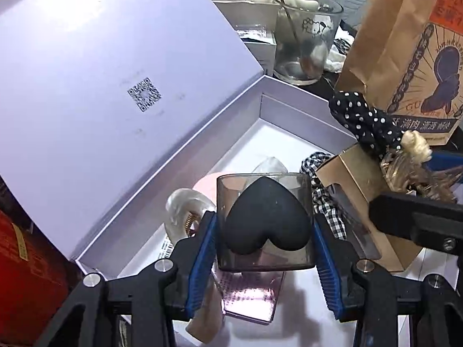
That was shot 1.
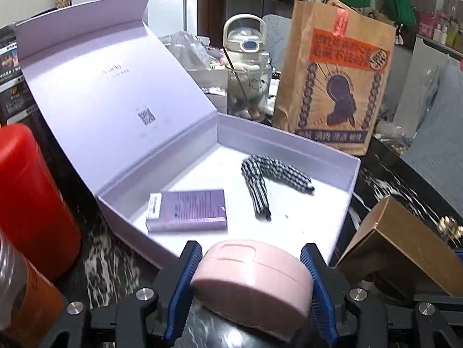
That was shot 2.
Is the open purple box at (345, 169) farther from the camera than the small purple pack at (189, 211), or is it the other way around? The open purple box
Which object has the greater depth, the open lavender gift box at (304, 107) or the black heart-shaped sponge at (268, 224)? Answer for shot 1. The open lavender gift box
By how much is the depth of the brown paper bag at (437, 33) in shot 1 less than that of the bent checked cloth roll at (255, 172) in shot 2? 15 centimetres
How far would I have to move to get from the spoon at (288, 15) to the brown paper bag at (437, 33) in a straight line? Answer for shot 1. Roughly 18 centimetres
